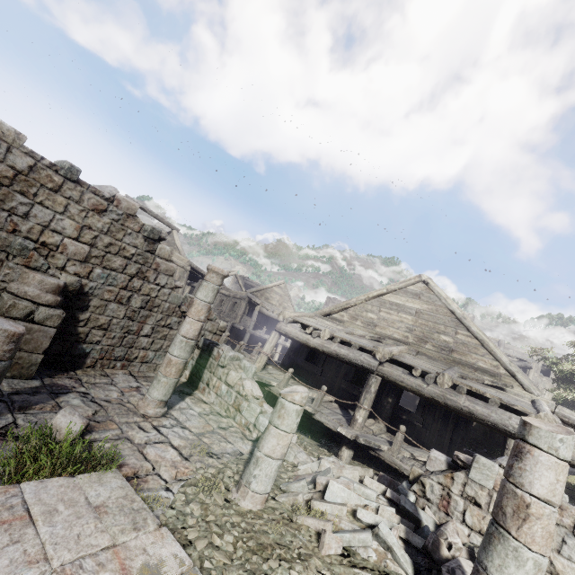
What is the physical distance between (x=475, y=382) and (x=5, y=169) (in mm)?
13366

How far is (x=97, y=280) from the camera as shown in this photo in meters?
7.68

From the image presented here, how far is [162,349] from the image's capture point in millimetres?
9852

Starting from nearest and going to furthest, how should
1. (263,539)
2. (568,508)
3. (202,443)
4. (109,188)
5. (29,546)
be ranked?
1. (29,546)
2. (263,539)
3. (568,508)
4. (202,443)
5. (109,188)

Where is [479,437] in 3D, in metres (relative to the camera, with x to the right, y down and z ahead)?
(13.39, 10.44, 20.06)

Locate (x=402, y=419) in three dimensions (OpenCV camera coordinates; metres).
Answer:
(4.19, 4.78, 10.44)

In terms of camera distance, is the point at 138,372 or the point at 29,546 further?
the point at 138,372

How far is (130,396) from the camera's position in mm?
7559

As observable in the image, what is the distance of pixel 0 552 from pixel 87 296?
611 centimetres

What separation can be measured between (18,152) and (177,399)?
278 inches

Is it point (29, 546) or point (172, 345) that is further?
point (172, 345)

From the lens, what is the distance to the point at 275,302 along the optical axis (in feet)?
104

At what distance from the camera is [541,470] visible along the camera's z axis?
10.7ft

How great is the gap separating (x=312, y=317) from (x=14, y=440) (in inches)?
418

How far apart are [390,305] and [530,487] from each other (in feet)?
30.6

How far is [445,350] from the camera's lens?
419 inches

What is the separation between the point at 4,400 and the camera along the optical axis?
529 centimetres

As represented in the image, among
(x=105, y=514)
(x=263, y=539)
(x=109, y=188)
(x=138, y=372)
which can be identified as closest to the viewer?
(x=105, y=514)

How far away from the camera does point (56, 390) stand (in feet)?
20.9

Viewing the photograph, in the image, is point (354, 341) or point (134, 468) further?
point (354, 341)

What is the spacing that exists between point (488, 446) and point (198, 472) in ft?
72.8

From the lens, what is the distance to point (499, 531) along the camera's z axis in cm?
332

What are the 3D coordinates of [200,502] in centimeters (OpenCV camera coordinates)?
(-141, 351, 469)
